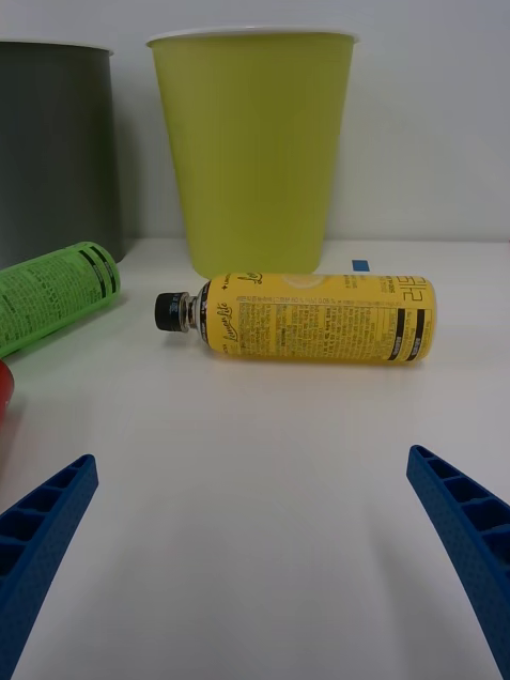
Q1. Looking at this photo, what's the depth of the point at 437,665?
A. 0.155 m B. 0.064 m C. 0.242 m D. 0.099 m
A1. A

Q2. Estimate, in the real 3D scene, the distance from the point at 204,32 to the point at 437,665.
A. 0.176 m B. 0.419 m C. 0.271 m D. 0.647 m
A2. B

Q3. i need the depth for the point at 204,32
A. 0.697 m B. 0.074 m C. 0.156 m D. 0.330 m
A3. D

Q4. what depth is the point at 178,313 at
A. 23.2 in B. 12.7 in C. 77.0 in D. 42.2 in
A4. B

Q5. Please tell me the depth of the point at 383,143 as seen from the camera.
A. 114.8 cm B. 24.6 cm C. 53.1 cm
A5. C

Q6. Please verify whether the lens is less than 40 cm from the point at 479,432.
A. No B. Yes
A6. B

